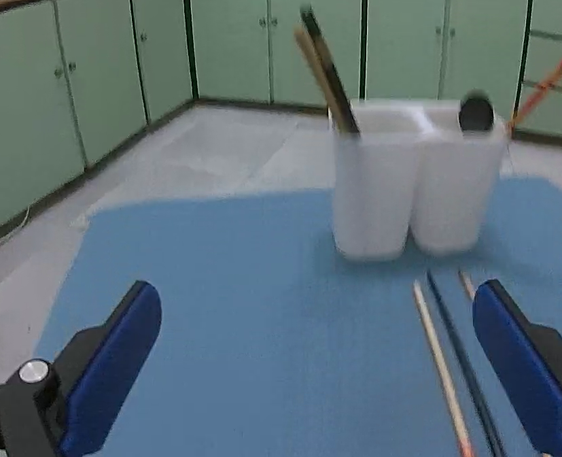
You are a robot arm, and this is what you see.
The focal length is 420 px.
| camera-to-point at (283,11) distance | 1.766 m |
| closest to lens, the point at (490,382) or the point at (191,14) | the point at (490,382) |
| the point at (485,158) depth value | 0.306 m |
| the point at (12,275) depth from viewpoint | 1.109 m |
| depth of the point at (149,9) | 1.669 m |
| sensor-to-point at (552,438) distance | 0.061 m |
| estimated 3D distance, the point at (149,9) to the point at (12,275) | 1.299 m |
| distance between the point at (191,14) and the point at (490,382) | 2.174 m |
